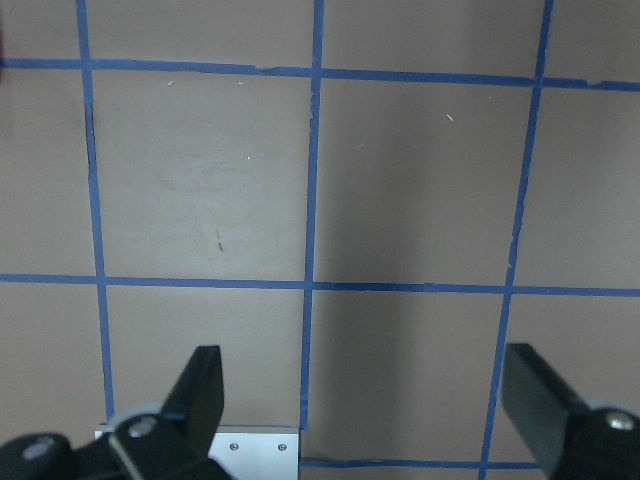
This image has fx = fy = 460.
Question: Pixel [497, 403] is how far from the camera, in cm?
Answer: That's 57.6 centimetres.

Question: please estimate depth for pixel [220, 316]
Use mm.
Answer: Pixel [220, 316] sits about 545 millimetres away.

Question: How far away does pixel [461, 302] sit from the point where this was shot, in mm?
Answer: It's roughly 550 millimetres from the lens.

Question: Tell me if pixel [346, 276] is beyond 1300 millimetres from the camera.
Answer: No

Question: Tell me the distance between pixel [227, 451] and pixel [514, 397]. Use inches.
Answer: Looks like 20.3 inches.

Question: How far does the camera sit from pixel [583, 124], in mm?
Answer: I'd say 519 millimetres.

